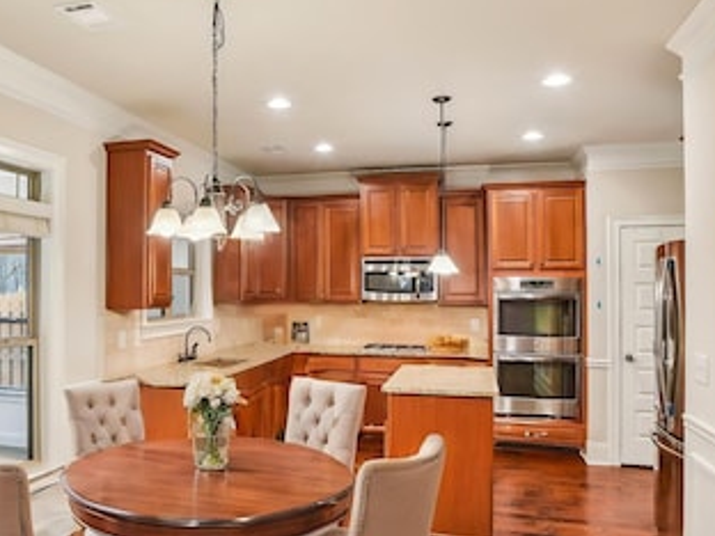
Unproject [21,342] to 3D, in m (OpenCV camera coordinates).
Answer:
(-1.91, 0.42, 3.53)

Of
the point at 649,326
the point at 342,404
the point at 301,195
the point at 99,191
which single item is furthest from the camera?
the point at 301,195

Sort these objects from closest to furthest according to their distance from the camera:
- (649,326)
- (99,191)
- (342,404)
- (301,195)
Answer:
(342,404) < (99,191) < (649,326) < (301,195)

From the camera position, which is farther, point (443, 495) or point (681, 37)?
point (443, 495)

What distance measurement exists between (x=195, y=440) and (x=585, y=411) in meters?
4.57

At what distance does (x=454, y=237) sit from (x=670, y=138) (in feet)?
6.20

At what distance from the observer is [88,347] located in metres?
4.00

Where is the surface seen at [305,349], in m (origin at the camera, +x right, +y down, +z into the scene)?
(-0.56, 0.83, 6.85)

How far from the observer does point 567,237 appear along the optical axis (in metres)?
6.38

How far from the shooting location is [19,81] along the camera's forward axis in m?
3.36

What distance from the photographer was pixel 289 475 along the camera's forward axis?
2.42 m

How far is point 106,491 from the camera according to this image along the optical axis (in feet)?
6.93

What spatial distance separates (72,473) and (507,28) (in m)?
2.75

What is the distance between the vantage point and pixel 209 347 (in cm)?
602

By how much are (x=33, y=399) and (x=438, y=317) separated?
14.5 feet

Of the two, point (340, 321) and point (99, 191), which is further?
point (340, 321)

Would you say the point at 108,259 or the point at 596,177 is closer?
the point at 108,259

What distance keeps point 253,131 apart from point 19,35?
2382mm

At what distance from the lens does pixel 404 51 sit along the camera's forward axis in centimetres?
361

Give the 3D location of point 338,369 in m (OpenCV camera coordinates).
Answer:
(-0.23, 1.00, 6.62)

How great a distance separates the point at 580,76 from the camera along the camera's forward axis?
4.19 meters

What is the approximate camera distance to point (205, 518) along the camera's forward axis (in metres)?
1.92

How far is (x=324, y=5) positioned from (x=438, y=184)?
389cm
